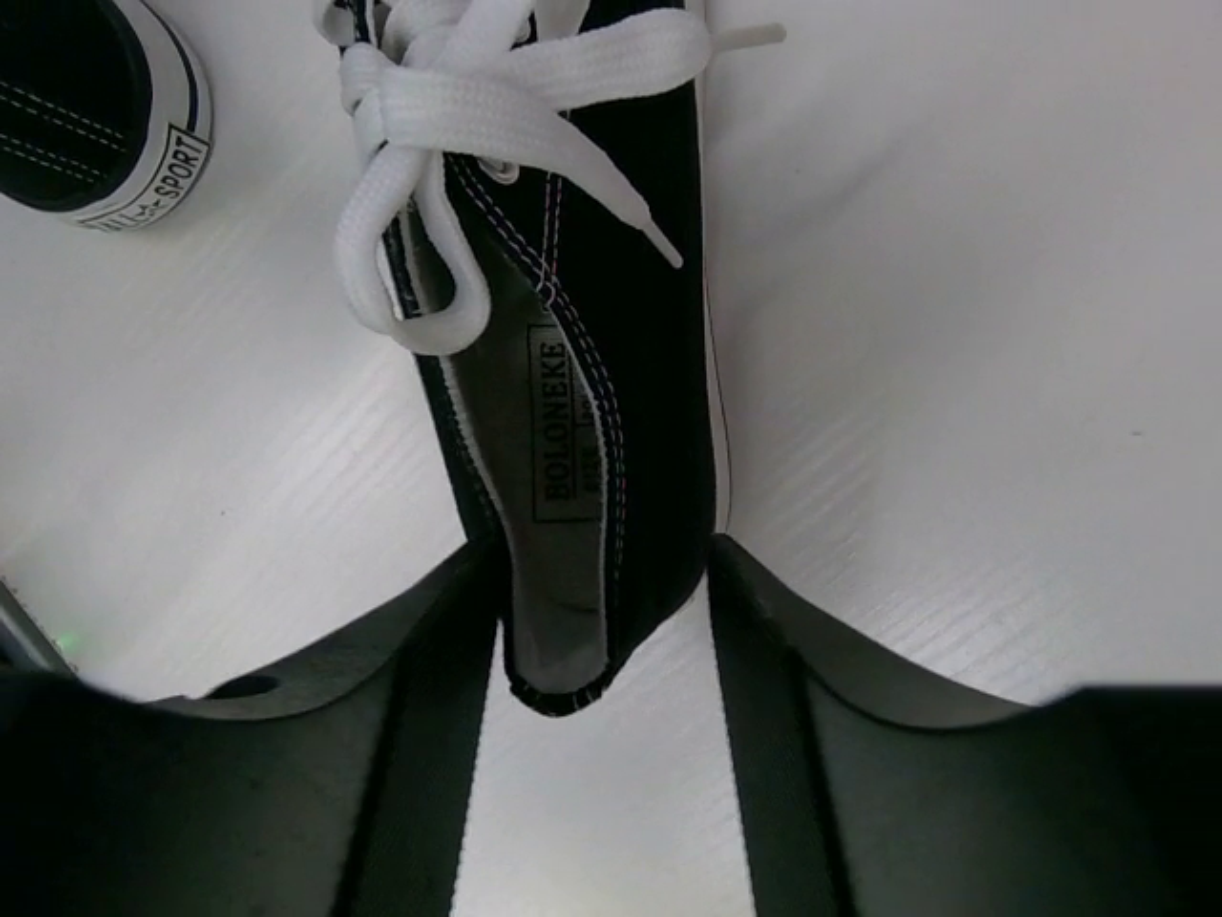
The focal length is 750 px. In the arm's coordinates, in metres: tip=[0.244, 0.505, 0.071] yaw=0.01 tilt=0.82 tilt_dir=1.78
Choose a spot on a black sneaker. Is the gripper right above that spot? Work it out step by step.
Black sneaker: at (104, 90)
Going straight down, the gripper lands at: (599, 548)
Offset right in the image ≈ -0.132 m
Offset up in the image ≈ 0.106 m
Image right, in the arm's axes = (cos(yaw), sin(yaw)) = (cos(0.01), sin(0.01)) = (1.000, 0.010)
Image up, in the arm's axes = (-sin(yaw), cos(yaw)) = (-0.010, 1.000)
Move = offset right × image right + offset up × image up = -0.132 × (1.000, 0.010) + 0.106 × (-0.010, 1.000) = (-0.133, 0.105) m
Goal = tip + move = (0.244, 0.505) + (-0.133, 0.105) = (0.111, 0.610) m
Distance to move = √((-0.133)² + 0.105²) = 0.169 m
Lined up (within 0.02 m)? 0.169 ≥ 0.02, so no
